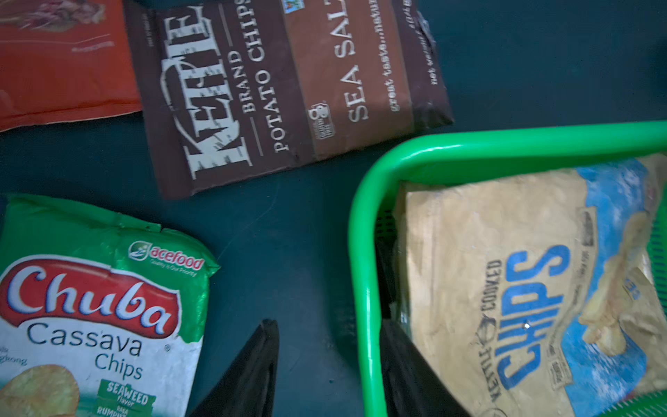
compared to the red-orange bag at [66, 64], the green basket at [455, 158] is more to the right in this shot.
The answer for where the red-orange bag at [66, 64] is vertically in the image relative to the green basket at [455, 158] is up.
